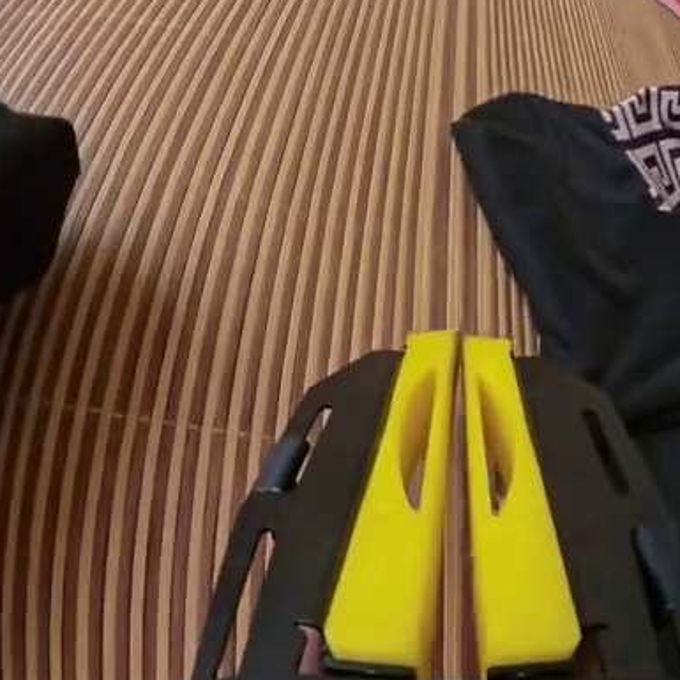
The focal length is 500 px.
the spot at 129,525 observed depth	17.2 cm.
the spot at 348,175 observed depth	25.4 cm.
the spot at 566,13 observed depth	44.1 cm.
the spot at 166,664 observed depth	15.8 cm.
